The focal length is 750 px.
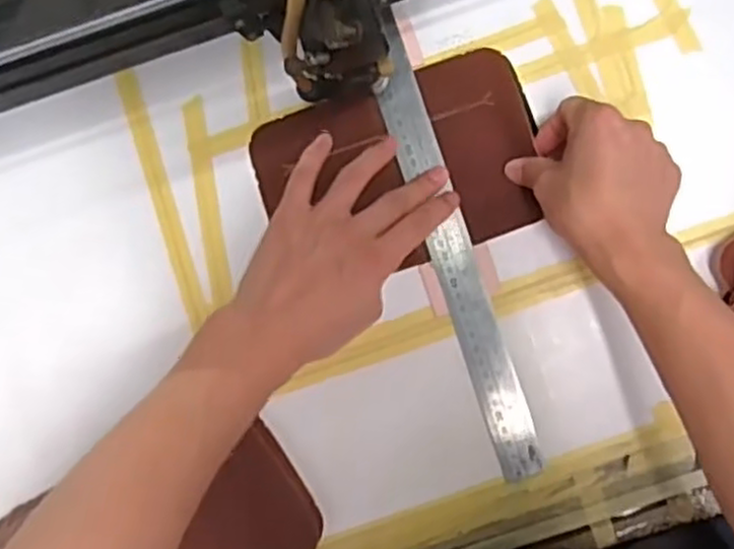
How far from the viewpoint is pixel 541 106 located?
51.7cm

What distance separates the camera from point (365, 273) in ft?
1.573

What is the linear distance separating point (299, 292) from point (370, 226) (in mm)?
64

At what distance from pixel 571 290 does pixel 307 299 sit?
19.0cm

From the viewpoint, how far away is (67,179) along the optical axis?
56.5 cm

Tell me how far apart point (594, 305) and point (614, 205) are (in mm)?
118

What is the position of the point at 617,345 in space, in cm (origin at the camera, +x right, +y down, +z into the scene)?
(17.9, 5.0, 51.8)

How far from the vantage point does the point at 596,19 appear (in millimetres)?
511

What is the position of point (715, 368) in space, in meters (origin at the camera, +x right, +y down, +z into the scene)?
(0.177, 0.047, 0.364)

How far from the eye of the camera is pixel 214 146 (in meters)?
0.551

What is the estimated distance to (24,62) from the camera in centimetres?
40.7

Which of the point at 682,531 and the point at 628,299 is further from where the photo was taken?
the point at 682,531

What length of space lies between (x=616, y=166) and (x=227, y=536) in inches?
14.10

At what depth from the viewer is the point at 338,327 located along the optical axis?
1.559 feet

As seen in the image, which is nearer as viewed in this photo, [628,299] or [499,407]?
[628,299]

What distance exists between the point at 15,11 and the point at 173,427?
0.748 ft

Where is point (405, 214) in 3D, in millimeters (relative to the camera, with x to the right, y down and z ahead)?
(28, -40, 499)

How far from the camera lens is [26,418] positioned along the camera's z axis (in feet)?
1.870

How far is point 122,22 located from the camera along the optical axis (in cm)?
40.1

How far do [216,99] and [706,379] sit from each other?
0.376m
